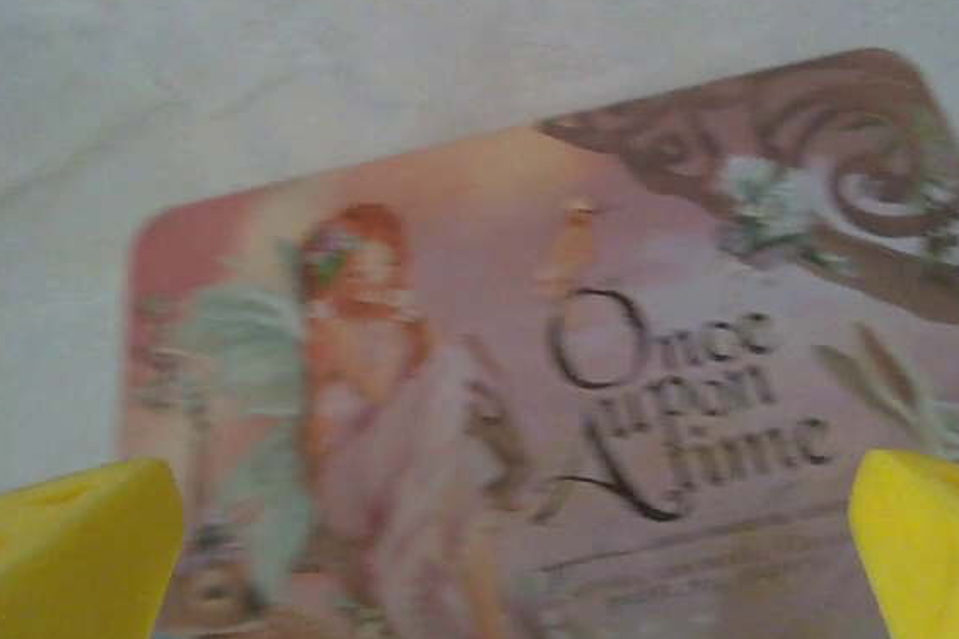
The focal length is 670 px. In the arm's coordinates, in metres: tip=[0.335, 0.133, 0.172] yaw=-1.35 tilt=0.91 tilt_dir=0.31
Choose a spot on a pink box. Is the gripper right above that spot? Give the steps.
Pink box: at (528, 392)
Where the gripper would land: (549, 517)
Offset right in the image ≈ -0.004 m
Offset up in the image ≈ 0.030 m
Image right, in the arm's axes = (cos(yaw), sin(yaw)) = (cos(-1.35), sin(-1.35)) = (0.219, -0.976)
Image up, in the arm's axes = (-sin(yaw), cos(yaw)) = (0.976, 0.219)
Move = offset right × image right + offset up × image up = -0.004 × (0.219, -0.976) + 0.030 × (0.976, 0.219) = (0.028, 0.010) m
New position = tip + move = (0.335, 0.133) + (0.028, 0.010) = (0.363, 0.143) m
Distance to move = √(0.028² + 0.010²) = 0.030 m
Lined up (within 0.02 m)? 0.030 ≥ 0.02, so no
